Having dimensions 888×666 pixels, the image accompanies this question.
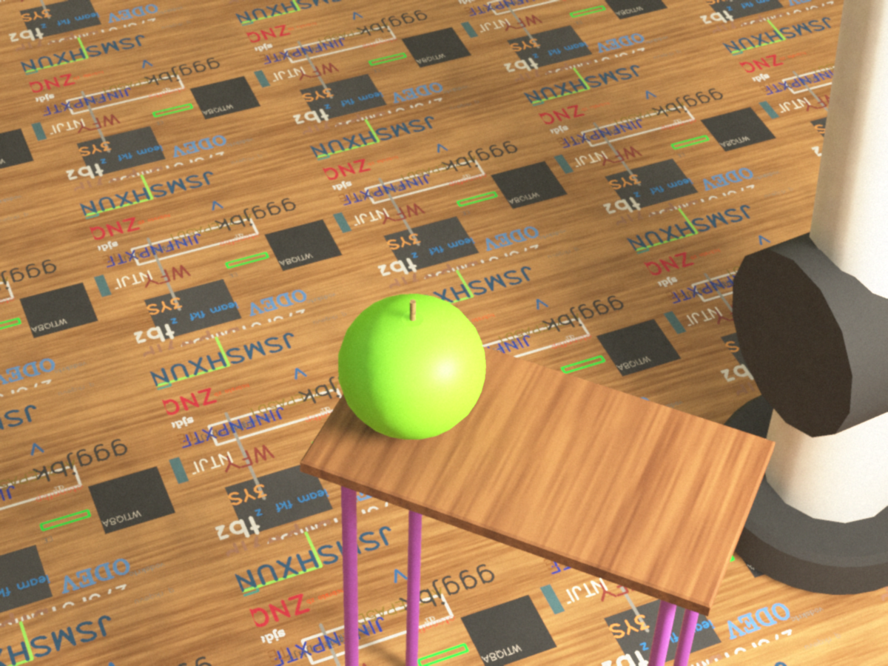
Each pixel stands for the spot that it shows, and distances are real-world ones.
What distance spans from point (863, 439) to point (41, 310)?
0.537 metres

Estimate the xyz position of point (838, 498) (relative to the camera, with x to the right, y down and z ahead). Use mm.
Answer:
(223, 94, 1020)

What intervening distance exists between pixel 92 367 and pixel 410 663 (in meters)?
0.305

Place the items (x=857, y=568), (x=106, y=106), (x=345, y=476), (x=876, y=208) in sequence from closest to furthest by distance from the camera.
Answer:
(x=345, y=476)
(x=876, y=208)
(x=857, y=568)
(x=106, y=106)

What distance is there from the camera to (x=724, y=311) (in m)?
1.198

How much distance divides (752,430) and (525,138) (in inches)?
13.13

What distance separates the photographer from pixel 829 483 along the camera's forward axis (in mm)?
1012

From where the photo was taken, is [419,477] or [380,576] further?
[380,576]

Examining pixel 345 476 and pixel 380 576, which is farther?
pixel 380 576

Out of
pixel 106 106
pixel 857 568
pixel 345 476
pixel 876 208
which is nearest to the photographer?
pixel 345 476

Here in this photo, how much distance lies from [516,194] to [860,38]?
18.24 inches

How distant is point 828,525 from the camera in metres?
1.032

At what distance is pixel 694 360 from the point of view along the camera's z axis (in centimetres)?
116.7

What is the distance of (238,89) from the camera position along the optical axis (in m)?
1.345

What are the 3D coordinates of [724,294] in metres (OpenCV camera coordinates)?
(0.188, -0.026, 1.209)

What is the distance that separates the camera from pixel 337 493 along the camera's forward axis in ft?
3.553

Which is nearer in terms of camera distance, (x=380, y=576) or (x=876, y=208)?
(x=876, y=208)

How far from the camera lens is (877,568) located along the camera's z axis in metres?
1.022

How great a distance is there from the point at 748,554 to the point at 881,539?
2.99 inches

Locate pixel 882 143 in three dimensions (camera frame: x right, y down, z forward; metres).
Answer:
(0.208, -0.090, 0.853)

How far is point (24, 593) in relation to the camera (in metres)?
1.027

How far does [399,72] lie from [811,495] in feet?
1.663

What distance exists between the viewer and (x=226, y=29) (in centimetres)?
139.5
